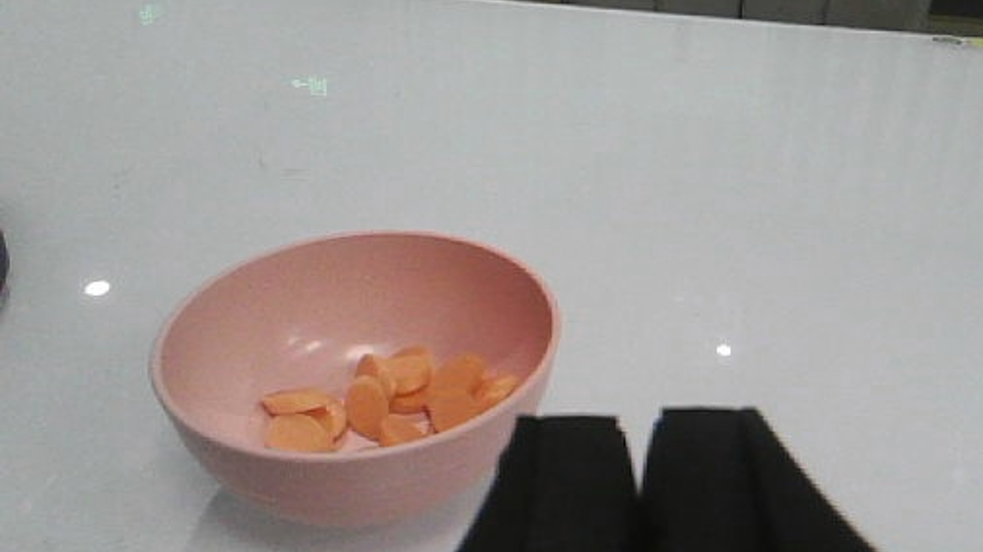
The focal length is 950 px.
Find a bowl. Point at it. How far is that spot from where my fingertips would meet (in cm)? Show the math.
Where the fingertips would meet: at (641, 485), depth ≈ 11.7 cm
Bowl: at (292, 317), depth ≈ 37.6 cm
Ahead = object depth - fingertip depth = 37.6 - 11.7 = 25.9 cm
Right of the fingertips ≈ -13.0 cm
Down from the fingertips ≈ 0.5 cm
Total distance = sqrt(ahead^2 + right^2 + down^2) = sqrt(25.9^2 + (-13.0)^2 + 0.5^2) = 29.0 cm
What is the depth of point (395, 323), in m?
0.393
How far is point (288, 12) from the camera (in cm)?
83.9
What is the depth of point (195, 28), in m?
0.789
